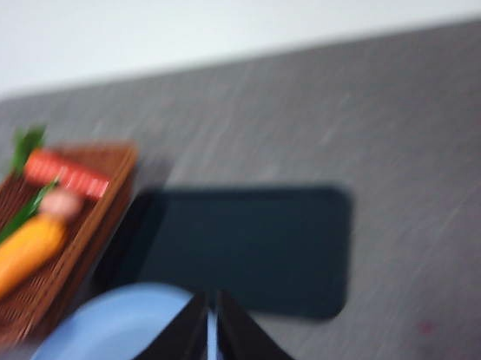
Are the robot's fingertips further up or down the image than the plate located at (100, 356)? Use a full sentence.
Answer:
The robot's fingertips are further up in the image.
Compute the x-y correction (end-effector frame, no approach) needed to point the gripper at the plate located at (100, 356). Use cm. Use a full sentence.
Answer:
Before approaching the plate located at (100, 356), the arm must first move 10.6 cm to the left and 19.7 cm down.
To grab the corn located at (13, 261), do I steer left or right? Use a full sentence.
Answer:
To line up with the corn located at (13, 261), the gripper must shift left.
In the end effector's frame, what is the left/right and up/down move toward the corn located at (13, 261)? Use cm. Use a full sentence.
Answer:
The gripper should go 22.1 cm to the left and 14.5 cm down.
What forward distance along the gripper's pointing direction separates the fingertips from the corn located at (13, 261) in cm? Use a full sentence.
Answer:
Ignoring sideways offset, the corn located at (13, 261) is ahead of the fingertips along the gripper's pointing direction by 28.6 cm.
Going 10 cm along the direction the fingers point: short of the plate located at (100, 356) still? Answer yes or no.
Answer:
Yes.
